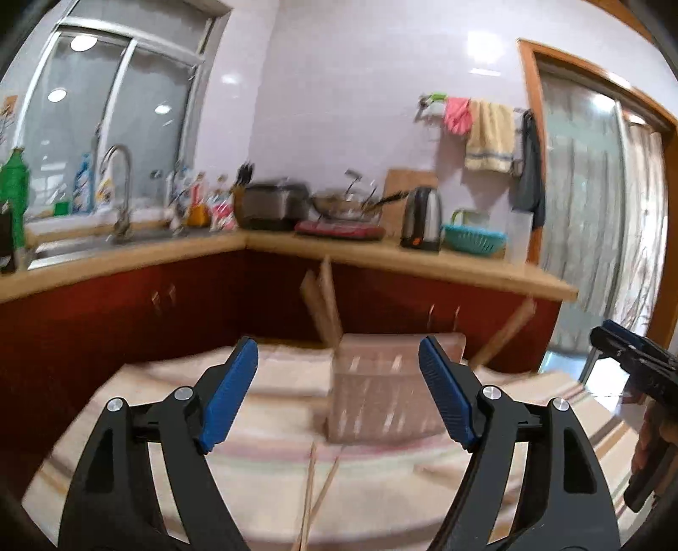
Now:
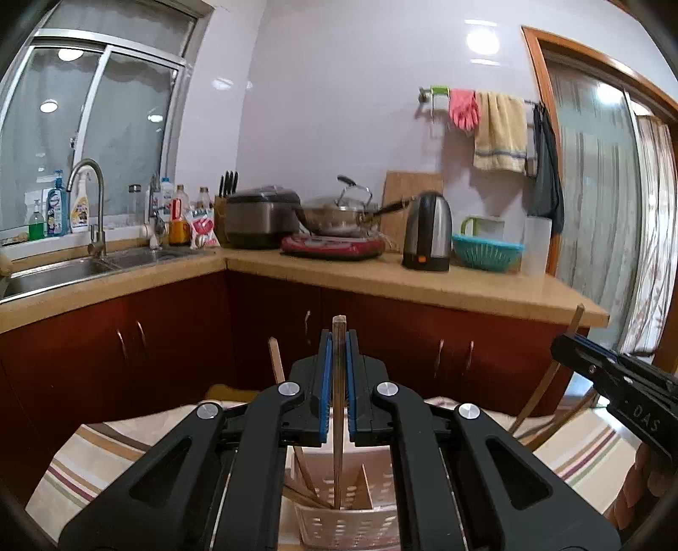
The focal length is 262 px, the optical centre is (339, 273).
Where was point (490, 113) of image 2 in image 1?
[482, 119]
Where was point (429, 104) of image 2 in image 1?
[428, 110]
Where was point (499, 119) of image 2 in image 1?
[489, 125]
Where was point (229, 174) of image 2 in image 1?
[246, 165]
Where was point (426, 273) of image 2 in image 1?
[419, 253]
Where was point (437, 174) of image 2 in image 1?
[433, 172]
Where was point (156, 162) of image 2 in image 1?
[175, 150]
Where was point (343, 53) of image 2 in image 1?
[352, 58]
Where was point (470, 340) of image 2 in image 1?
[456, 305]
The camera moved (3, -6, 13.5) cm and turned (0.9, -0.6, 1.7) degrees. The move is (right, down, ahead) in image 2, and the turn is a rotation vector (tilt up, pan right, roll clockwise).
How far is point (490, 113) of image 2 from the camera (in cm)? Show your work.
Same point in image 1: (482, 119)
Lens distortion: too large to triangulate
Depth by eye ≈ 77.6 cm
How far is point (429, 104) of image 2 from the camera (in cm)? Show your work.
Same point in image 1: (428, 110)
Lens distortion: too large to triangulate
Depth by eye ≈ 94.8 cm
